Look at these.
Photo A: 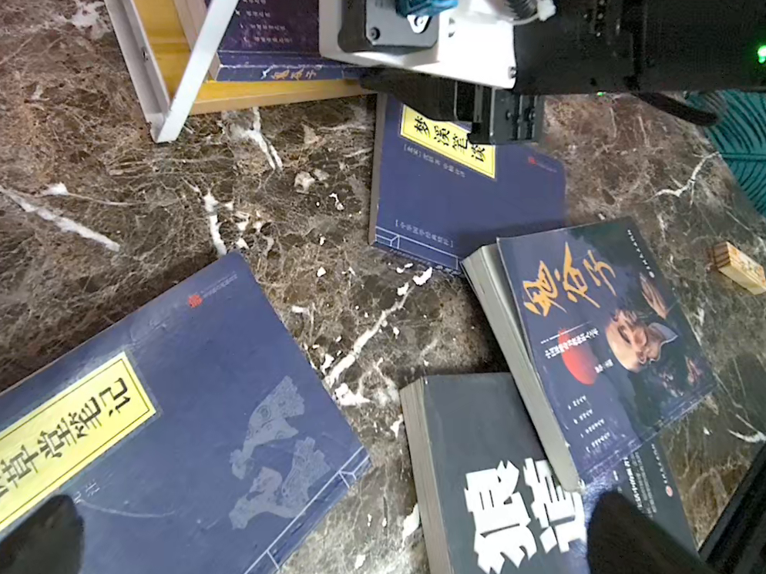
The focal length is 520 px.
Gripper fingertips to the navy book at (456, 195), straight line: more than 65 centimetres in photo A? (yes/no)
No

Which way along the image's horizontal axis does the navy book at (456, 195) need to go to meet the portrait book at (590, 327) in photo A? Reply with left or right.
Right

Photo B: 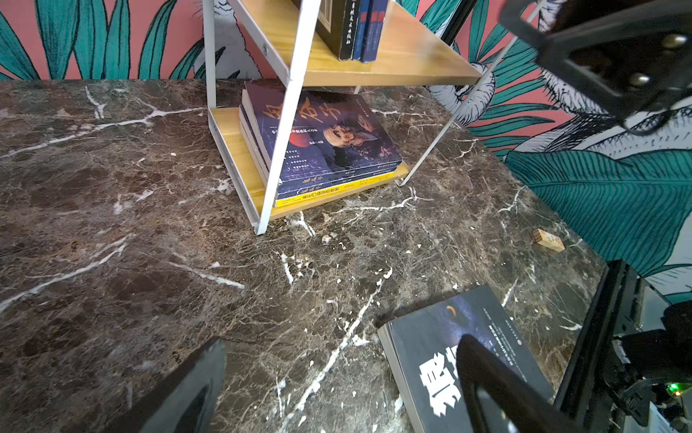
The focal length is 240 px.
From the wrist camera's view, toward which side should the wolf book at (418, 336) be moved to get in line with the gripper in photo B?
Left

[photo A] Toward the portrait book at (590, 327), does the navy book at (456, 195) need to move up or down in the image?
Down

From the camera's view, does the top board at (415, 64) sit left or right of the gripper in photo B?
Right

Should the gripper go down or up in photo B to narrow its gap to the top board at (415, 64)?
Up

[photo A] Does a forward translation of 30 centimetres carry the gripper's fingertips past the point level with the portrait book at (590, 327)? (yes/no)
Yes

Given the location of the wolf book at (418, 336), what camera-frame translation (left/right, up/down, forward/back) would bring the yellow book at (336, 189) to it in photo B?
10.1 centimetres right / 17.0 centimetres down / 5.7 centimetres back

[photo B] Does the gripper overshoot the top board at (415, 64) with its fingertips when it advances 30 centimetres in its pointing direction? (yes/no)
Yes

